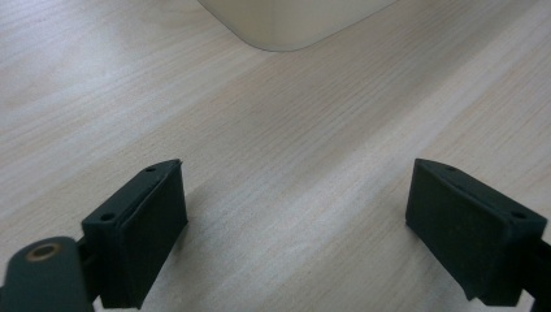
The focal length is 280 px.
- pixel <502, 268> z-depth: 6.1 cm
- pixel <90, 99> z distance from camera: 12.9 cm
- distance camera to pixel <37, 46>: 14.5 cm
- pixel <111, 217> depth: 6.1 cm
- further back: pixel <220, 169> or pixel <108, 33>: Pixel <108, 33>
- pixel <194, 272> distance from lens: 9.5 cm
- true distance pixel <194, 272> to pixel <37, 46>: 14.5 cm
